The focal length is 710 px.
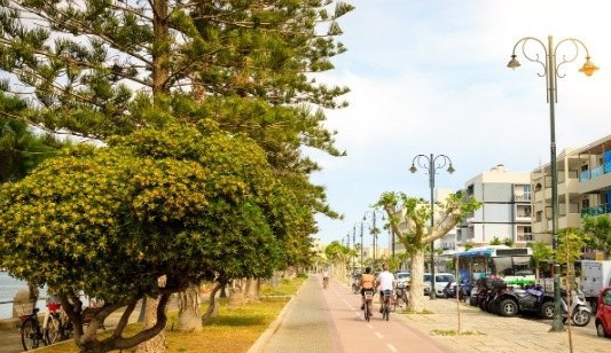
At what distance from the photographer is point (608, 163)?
50857 mm

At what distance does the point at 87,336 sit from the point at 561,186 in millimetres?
57704

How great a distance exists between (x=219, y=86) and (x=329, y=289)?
48.7 metres

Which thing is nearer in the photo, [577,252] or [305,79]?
[577,252]

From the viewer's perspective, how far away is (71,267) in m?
7.78

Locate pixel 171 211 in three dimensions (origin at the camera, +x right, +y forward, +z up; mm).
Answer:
(-1440, 7610, -376)

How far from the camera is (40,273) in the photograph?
298 inches

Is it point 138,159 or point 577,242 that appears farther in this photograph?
point 577,242

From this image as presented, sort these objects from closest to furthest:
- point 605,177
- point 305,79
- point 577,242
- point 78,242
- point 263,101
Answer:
point 78,242 → point 577,242 → point 263,101 → point 305,79 → point 605,177

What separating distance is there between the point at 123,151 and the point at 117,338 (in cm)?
236

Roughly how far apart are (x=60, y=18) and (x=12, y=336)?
30.8ft

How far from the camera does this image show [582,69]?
19860 mm

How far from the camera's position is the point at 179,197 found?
24.6 feet

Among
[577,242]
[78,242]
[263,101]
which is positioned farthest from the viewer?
[263,101]

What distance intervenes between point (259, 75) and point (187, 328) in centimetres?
694

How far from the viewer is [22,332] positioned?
16060 millimetres

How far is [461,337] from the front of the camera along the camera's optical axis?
737 inches

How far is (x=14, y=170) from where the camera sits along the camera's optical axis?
26.1m

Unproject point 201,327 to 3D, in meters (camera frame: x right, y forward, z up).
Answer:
(-2.77, 18.77, -4.00)

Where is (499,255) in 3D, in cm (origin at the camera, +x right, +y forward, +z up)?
(1109, 4018, -450)

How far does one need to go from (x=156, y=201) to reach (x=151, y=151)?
105 centimetres

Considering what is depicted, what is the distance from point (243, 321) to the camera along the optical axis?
23.4 m

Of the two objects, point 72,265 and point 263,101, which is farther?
point 263,101
